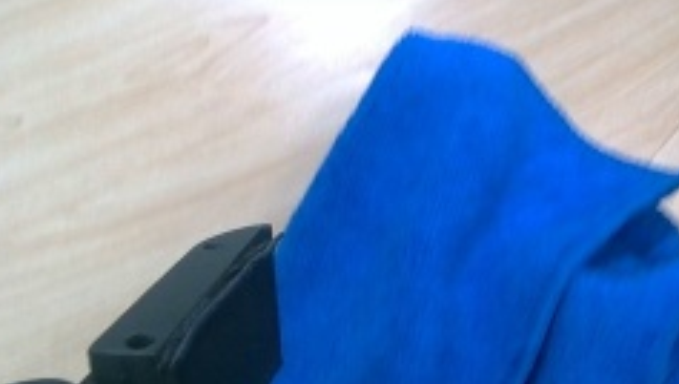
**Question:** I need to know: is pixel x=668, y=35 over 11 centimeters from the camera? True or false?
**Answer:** true

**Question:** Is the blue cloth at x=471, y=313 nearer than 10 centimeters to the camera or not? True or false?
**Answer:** false

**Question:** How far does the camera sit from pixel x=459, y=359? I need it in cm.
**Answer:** around 15.8 centimeters

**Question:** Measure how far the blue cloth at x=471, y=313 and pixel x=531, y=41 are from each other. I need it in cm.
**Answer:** around 13.8 centimeters

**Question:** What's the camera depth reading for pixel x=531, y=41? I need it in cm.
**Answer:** around 25.4 centimeters

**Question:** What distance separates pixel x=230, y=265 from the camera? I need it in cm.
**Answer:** around 8.7 centimeters

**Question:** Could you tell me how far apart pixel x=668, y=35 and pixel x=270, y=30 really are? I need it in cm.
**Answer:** around 16.8 centimeters

